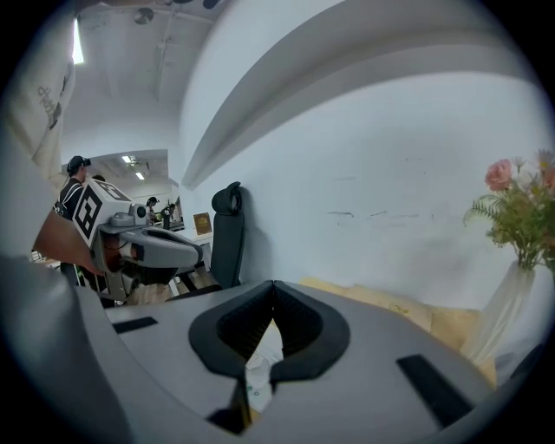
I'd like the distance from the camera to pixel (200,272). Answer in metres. about 2.015m
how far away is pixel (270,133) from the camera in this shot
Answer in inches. about 19.6in
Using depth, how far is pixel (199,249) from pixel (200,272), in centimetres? about 240.0cm
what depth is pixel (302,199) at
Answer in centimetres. about 45.7cm
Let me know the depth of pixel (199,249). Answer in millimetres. about 161mm
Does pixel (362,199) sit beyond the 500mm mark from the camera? no
